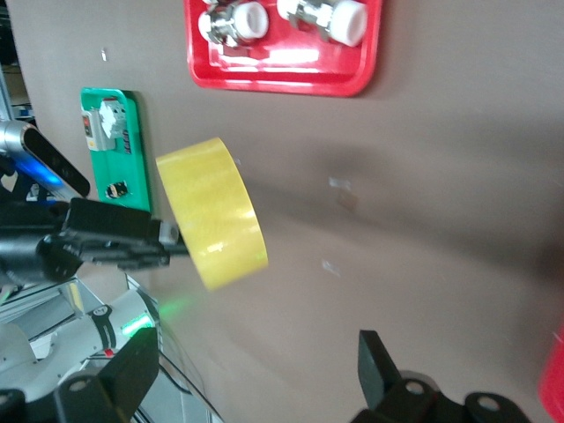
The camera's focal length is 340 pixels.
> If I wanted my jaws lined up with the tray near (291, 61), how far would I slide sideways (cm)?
right: 2.3 cm
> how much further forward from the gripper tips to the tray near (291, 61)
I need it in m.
roughly 0.315 m
